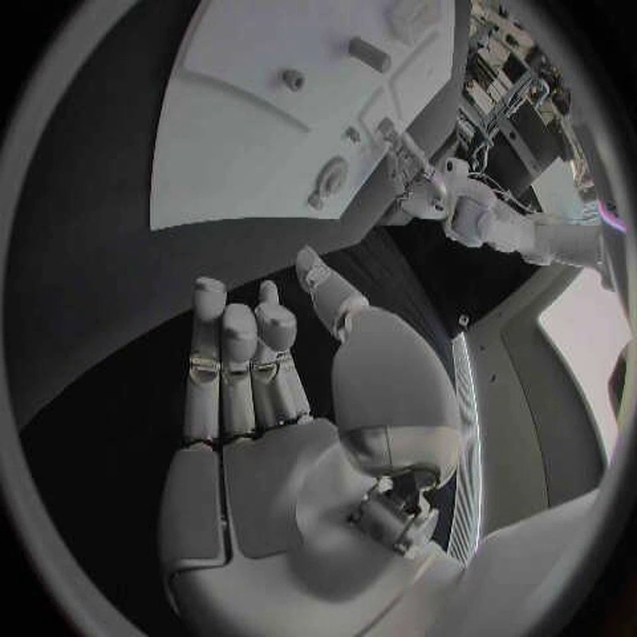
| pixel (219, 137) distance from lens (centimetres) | 10.3 |
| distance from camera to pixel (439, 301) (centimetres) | 461.1 |
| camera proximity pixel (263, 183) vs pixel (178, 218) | pixel (178, 218) |
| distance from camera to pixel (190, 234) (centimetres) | 16.4 |
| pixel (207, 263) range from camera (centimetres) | 21.8 |
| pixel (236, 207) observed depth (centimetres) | 17.5 |
